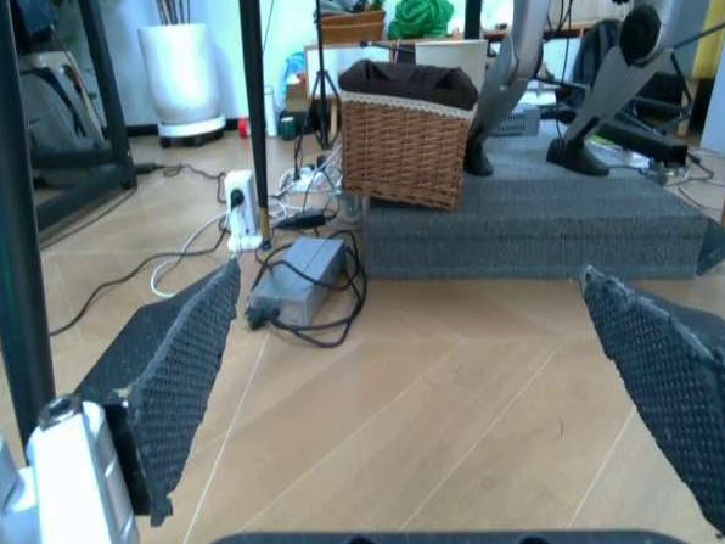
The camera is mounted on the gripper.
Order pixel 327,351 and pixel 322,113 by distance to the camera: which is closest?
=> Pixel 327,351
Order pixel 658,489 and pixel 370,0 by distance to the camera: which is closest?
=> Pixel 658,489
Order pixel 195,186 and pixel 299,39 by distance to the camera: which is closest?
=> Pixel 195,186
